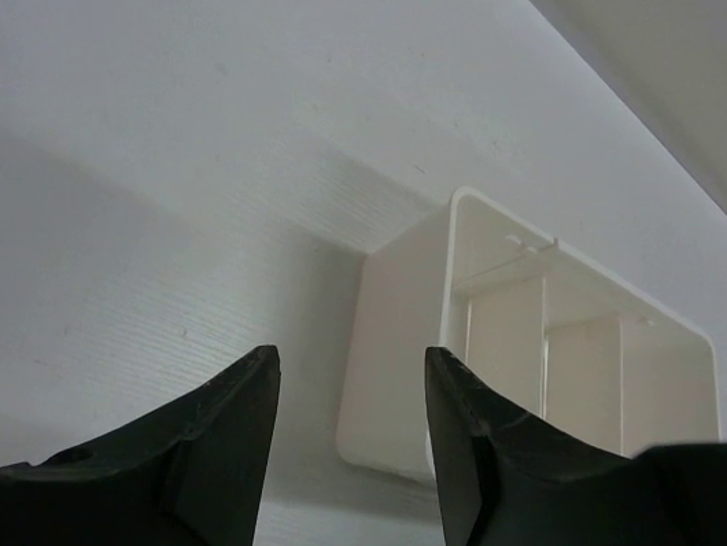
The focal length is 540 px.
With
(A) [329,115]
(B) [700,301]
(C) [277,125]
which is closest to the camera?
(C) [277,125]

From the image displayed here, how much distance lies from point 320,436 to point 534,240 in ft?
0.525

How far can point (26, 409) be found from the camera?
0.216 meters

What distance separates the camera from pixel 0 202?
229 millimetres

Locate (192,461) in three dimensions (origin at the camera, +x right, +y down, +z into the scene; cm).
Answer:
(-2.5, 2.8, 7.9)

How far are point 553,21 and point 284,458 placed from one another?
51.6 centimetres

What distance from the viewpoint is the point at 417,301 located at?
25.7cm

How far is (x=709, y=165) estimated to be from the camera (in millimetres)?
708

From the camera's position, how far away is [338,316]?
0.314 meters

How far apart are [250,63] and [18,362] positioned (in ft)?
0.665

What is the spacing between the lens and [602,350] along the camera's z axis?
371 mm

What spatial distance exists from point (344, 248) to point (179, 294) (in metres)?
0.105

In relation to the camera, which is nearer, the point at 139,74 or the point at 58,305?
the point at 58,305

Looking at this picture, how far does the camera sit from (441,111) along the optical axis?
1.362 feet

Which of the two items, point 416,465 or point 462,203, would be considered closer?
point 416,465

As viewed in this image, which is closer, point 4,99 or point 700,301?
point 4,99

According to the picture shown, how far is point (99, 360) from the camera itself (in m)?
0.236

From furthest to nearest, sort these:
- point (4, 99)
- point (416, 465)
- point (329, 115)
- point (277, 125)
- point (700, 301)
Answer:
point (700, 301)
point (329, 115)
point (277, 125)
point (4, 99)
point (416, 465)

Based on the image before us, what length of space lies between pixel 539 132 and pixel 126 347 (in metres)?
0.402

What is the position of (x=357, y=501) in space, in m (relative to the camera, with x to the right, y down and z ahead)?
(-0.003, 0.127, 0.292)

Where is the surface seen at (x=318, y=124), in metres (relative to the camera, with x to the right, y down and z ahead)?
(-0.028, -0.093, 0.340)

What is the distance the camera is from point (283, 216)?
30.9 cm

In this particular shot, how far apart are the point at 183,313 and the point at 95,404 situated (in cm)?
5.6
